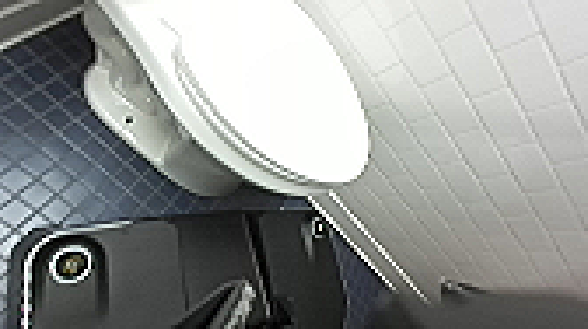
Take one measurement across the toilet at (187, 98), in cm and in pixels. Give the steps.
True size ≈ 66.2 cm
Edges: (89, 98), (355, 98)
Apparent size = 355 - 89 = 266 px
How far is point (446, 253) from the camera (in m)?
1.083
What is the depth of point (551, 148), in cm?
67.2
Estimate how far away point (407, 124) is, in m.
0.796
